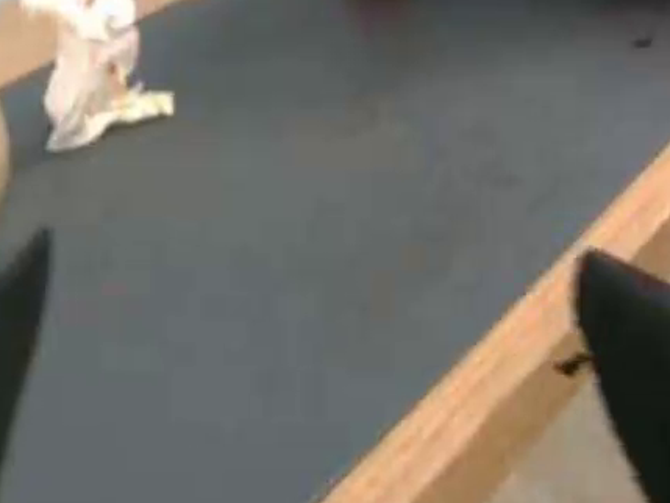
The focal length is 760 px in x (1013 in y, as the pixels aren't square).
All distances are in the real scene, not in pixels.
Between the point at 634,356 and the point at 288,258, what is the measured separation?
17.1cm

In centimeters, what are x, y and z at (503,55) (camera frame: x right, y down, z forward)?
(8.0, -7.1, 38.3)

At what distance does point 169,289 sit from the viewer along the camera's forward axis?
27.1cm

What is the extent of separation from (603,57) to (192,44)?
24.7 centimetres

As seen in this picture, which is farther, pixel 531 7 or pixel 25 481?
pixel 531 7

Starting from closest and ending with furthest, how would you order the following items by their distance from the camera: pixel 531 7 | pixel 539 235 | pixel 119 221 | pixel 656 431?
pixel 656 431, pixel 539 235, pixel 119 221, pixel 531 7

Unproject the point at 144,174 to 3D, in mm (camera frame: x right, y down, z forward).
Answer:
(-90, -27, 347)

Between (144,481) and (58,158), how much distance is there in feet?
0.70

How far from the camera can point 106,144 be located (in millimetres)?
379

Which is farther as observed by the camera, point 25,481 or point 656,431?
point 25,481

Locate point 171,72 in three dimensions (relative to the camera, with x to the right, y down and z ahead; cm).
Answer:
(-9.9, -8.0, 44.7)

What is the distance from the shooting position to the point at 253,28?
1.596 ft

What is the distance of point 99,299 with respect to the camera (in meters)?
0.27

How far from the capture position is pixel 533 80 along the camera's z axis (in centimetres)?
35.5

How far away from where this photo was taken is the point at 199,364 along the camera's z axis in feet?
0.78

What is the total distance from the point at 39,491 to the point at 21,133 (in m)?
0.25

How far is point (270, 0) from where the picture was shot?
0.53 m

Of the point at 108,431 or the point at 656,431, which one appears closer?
the point at 656,431

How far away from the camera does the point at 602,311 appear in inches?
4.85

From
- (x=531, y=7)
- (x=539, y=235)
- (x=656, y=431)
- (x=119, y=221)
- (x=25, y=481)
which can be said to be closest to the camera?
(x=656, y=431)

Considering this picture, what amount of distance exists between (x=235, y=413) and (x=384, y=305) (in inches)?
2.25

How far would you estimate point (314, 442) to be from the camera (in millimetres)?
205

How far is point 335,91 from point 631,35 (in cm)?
14.1
